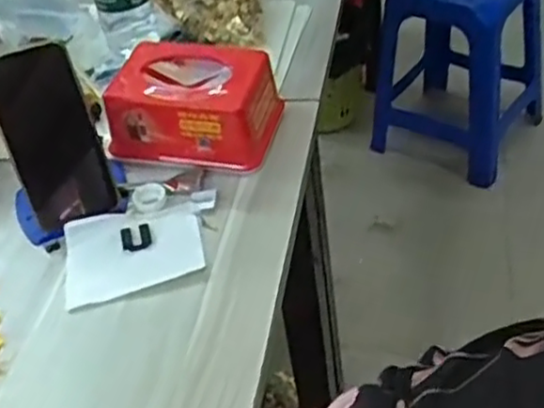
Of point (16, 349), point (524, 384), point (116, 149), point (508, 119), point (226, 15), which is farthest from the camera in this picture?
point (508, 119)

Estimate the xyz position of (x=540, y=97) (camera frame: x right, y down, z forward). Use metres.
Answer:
(0.541, -0.215, 1.391)

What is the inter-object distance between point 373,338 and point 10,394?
44.07 inches

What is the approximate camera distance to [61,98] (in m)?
0.622

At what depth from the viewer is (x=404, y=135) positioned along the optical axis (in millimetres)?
1639

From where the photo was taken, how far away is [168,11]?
0.908m

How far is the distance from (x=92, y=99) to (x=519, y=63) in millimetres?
953

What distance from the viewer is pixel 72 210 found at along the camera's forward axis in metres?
0.646

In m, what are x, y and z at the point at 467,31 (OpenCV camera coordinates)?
(0.423, -0.374, 1.503)

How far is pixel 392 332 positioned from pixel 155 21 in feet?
3.058

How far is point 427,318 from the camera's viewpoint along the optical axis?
1.506 m

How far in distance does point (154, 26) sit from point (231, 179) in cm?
30.1

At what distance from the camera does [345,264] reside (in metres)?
1.418

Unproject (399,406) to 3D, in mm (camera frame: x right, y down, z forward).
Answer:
(65, 104, 356)

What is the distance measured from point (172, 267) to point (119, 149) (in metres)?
0.173

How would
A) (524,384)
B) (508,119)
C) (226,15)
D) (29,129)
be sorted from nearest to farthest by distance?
(524,384) → (29,129) → (226,15) → (508,119)

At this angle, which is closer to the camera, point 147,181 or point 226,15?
point 147,181

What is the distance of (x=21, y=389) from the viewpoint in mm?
521

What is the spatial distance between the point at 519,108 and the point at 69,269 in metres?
1.023

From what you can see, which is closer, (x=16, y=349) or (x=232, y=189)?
(x=16, y=349)

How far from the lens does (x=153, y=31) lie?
2.857ft

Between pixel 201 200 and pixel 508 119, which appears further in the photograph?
pixel 508 119

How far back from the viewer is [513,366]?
0.319 metres
